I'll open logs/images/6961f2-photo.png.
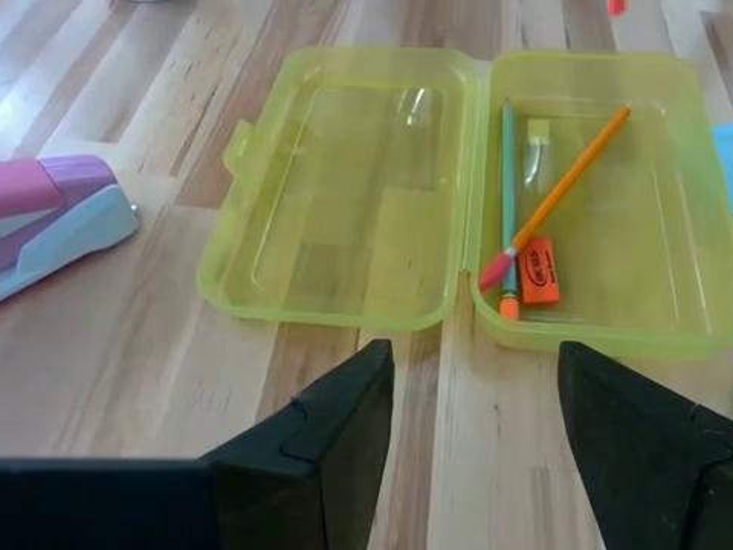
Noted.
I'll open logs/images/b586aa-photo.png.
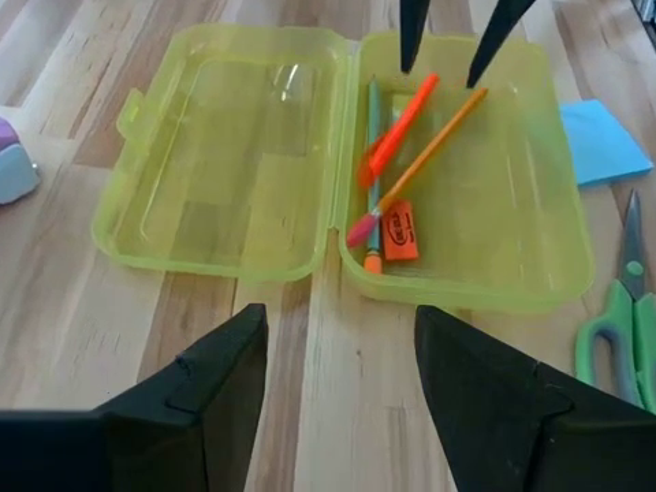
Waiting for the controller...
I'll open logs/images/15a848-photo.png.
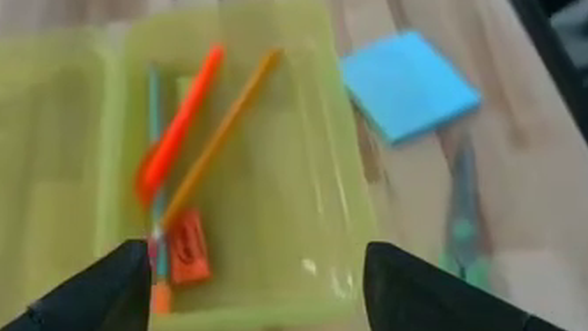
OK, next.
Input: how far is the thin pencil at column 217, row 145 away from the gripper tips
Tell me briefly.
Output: Roughly 25.3 cm.
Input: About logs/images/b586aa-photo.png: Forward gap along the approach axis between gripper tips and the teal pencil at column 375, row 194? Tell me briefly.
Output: It's 19.5 cm.
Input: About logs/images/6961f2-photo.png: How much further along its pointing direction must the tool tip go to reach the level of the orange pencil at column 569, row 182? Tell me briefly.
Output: 22.2 cm forward.
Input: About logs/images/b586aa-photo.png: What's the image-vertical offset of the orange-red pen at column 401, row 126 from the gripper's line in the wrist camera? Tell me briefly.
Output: Jog 3.0 cm up.
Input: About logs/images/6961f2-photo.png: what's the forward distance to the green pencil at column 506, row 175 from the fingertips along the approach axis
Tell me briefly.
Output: The green pencil at column 506, row 175: 23.2 cm.
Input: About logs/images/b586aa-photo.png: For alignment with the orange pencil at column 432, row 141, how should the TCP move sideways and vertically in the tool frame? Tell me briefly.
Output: I'd say 7.8 cm to the right and 2.0 cm up.
